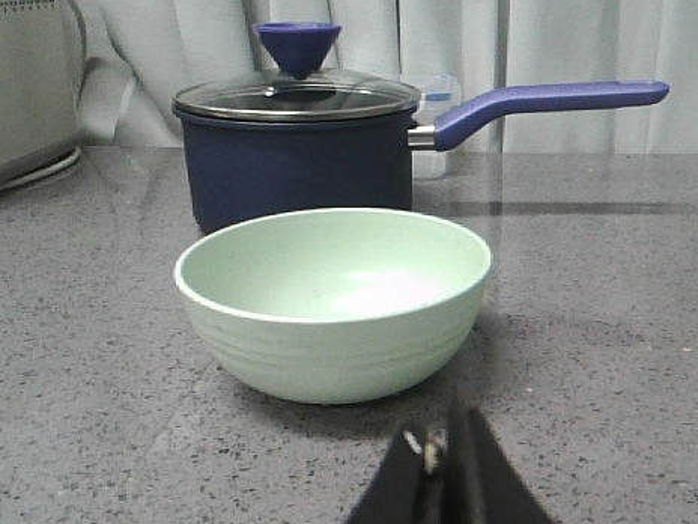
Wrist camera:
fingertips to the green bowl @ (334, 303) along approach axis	25.2cm.
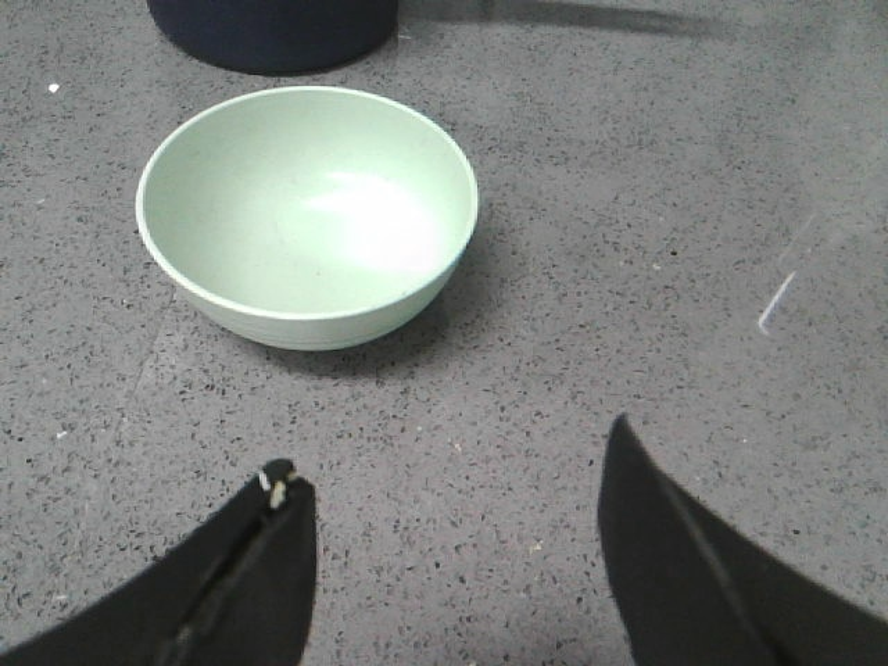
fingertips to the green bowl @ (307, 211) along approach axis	23.5cm.
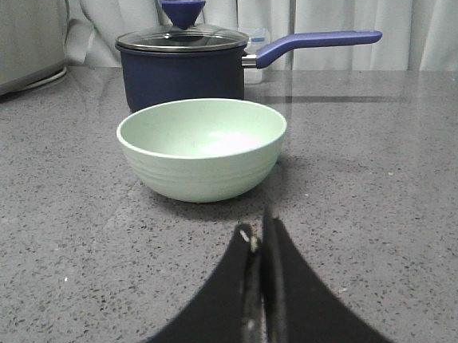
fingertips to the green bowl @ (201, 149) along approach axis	25.3cm.
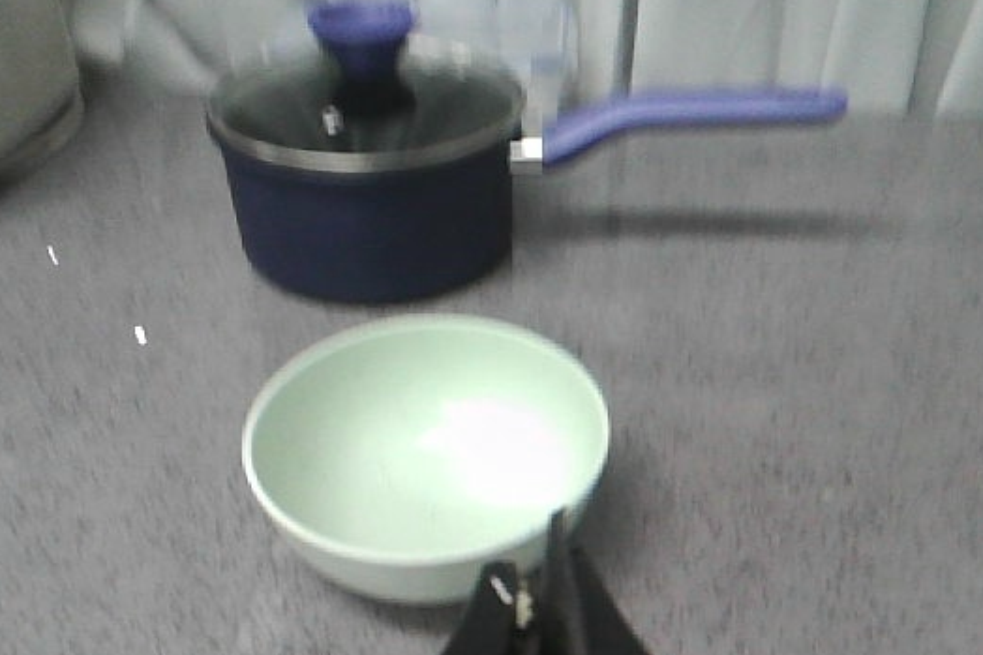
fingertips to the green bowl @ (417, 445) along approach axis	26.8cm.
